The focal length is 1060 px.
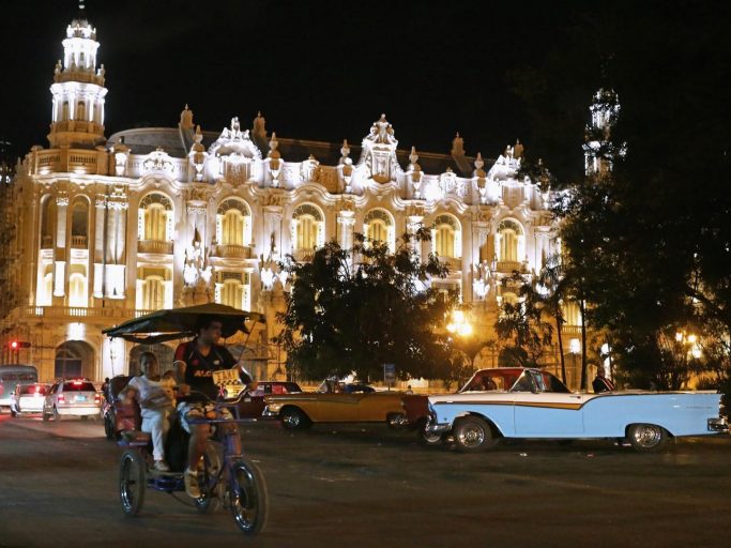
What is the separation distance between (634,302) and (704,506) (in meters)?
17.7

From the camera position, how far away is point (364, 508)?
11.7 metres

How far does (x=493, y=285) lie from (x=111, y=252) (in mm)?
23641

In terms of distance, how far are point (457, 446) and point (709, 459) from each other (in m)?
4.60

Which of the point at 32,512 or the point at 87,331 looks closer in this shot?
the point at 32,512

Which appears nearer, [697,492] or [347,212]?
[697,492]

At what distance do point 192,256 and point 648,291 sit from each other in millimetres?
36026

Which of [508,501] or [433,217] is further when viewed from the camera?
[433,217]

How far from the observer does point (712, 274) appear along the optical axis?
1994 centimetres

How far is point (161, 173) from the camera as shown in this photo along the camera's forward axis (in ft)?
197

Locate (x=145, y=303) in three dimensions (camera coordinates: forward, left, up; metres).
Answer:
(60.13, 12.54, -1.67)

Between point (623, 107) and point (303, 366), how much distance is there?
95.5ft

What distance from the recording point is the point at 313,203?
63580mm

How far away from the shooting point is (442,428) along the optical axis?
66.7 feet

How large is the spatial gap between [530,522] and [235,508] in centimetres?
297

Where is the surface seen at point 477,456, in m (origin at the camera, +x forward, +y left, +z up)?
(19.09, -2.03, -3.29)

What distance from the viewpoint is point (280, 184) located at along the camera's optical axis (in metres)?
62.7

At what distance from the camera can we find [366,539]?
962 cm

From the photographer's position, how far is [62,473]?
15.6 metres

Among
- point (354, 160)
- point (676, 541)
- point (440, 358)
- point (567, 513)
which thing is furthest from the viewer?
point (354, 160)

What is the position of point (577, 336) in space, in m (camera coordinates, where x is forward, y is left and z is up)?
(67.62, -13.53, -4.00)

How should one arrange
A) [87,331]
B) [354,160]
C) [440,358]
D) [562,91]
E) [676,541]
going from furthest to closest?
[354,160] > [87,331] > [440,358] > [562,91] > [676,541]

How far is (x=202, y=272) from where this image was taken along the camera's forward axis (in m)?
59.6
